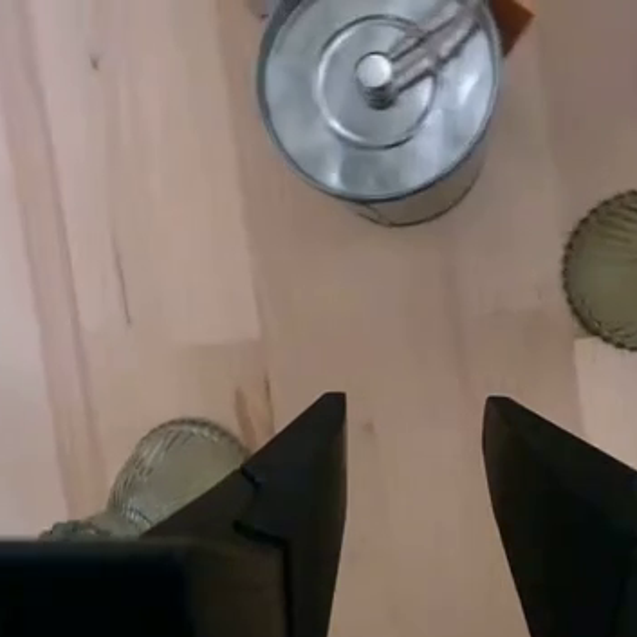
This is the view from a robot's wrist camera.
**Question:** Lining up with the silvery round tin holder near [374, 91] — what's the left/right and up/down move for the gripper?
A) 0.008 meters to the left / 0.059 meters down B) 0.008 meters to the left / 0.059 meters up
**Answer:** B

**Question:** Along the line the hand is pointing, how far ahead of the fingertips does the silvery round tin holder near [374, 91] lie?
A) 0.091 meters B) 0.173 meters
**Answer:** A

